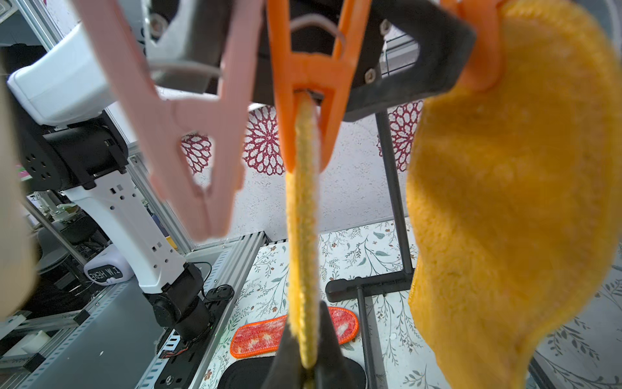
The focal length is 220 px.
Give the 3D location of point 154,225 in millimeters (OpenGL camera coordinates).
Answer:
(-260, -55, -366)

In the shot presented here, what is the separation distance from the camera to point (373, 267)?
0.46 metres

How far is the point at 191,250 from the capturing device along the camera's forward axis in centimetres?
79.1

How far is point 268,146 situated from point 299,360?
58.4 cm

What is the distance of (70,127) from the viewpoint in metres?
0.29

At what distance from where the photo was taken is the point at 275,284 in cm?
51.1

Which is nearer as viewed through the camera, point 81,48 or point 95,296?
point 81,48

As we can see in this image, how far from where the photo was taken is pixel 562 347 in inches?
10.55

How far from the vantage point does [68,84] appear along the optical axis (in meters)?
0.23

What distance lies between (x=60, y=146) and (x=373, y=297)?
508 millimetres

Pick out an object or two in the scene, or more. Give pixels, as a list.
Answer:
- orange plastic peg (305, 78)

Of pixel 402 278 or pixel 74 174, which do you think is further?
pixel 402 278

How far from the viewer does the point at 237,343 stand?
40.7cm

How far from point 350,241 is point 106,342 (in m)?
0.64

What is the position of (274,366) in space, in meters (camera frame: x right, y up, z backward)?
(-0.010, -0.047, -0.062)

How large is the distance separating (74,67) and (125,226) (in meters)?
0.20

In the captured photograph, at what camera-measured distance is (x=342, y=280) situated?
42.5 cm

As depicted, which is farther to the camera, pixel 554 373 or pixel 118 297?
pixel 118 297
